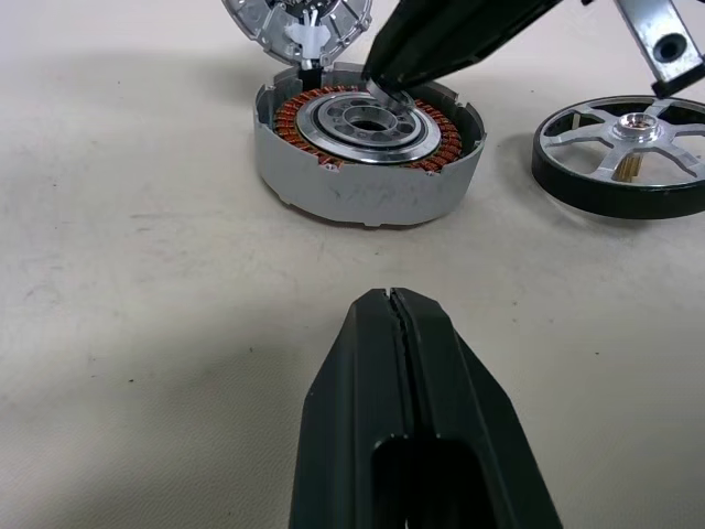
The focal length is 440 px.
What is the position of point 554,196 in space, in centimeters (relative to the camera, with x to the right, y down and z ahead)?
(9.1, -3.1, 19.2)

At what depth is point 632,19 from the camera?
11.2cm

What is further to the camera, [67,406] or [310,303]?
[310,303]

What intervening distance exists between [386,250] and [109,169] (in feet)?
0.39

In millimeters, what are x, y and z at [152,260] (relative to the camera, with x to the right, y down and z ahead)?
(-66, -2, 144)

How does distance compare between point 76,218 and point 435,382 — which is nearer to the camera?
point 435,382

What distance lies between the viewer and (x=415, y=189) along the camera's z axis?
0.15 meters

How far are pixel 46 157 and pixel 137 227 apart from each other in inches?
2.49

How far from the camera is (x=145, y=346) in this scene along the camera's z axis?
0.12 metres

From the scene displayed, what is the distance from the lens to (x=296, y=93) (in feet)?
0.65

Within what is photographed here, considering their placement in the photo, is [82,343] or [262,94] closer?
[82,343]

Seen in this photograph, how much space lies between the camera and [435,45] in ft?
0.46

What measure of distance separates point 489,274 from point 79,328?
13.3 centimetres

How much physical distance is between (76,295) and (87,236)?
27mm

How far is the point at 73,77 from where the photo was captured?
228 millimetres

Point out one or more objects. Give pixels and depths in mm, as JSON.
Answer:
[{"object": "spoked rotor", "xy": [628, 149], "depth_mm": 182}]

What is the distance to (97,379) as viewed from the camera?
0.11 metres

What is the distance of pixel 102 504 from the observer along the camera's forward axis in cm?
9.4
